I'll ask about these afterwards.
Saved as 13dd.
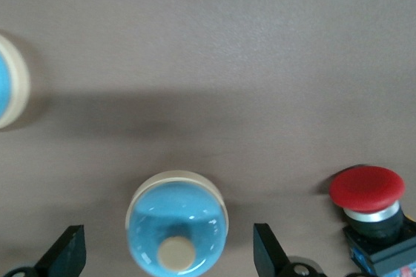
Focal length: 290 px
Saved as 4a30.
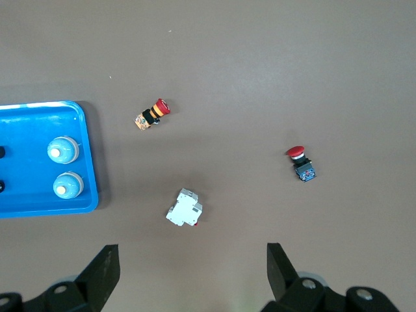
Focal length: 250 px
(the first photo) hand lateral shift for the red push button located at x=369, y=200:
Right 11.0cm
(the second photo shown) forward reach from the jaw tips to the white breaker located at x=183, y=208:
41.3cm
